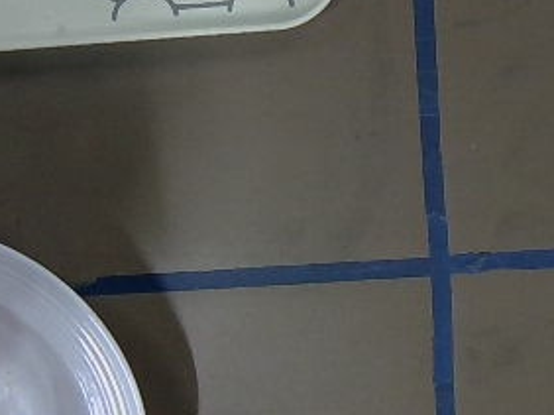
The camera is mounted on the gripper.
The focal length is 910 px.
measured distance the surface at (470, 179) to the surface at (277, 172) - 10 cm.
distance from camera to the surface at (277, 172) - 46 cm.
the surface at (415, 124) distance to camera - 44 cm.
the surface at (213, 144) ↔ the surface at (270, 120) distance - 3 cm.
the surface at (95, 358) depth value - 46 cm.
